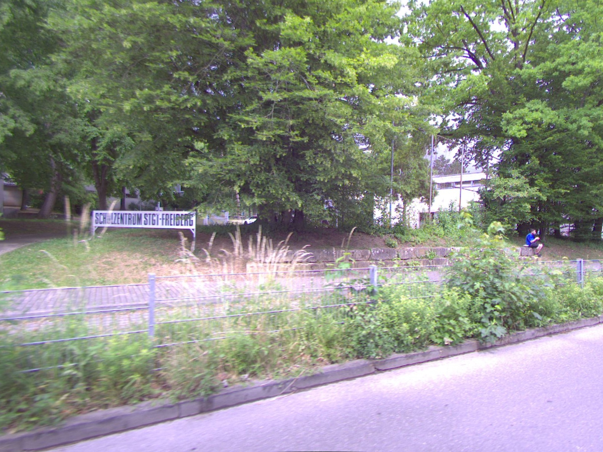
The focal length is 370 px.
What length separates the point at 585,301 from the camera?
6.30 metres

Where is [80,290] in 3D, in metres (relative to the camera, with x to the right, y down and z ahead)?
(-4.38, 1.24, 7.64)

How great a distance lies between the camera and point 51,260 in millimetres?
10160

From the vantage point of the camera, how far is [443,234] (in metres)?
15.7

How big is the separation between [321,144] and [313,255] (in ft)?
10.8

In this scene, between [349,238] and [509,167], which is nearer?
[349,238]

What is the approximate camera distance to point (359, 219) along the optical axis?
12544 millimetres

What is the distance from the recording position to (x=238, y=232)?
12.4 meters

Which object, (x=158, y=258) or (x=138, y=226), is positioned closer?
(x=158, y=258)

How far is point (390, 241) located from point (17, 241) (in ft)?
39.5

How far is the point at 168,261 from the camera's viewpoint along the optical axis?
410 inches

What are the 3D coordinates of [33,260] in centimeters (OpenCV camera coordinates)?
(-690, 86, 1002)

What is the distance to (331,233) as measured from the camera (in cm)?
1350

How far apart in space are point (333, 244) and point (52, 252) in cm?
817

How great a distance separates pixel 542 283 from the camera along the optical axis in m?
5.86

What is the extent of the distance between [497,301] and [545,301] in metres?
1.49

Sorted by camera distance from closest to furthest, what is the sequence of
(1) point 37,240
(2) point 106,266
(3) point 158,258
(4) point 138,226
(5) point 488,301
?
(5) point 488,301 < (2) point 106,266 < (3) point 158,258 < (1) point 37,240 < (4) point 138,226

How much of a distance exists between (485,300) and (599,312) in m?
3.29

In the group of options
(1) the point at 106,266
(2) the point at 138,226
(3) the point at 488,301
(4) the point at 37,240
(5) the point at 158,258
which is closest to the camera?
(3) the point at 488,301

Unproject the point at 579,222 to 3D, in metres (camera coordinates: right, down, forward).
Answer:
(17.51, -0.23, 22.37)

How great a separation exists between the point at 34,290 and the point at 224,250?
15.3ft

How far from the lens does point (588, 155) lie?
1887 cm

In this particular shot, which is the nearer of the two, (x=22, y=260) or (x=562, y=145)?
(x=22, y=260)
